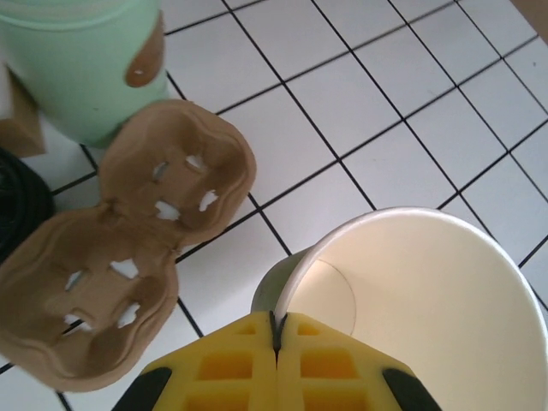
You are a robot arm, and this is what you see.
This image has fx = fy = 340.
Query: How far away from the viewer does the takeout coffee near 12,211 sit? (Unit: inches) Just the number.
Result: 9.2
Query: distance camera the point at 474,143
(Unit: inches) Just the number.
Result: 15.5
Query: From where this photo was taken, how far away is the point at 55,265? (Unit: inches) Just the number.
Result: 9.1
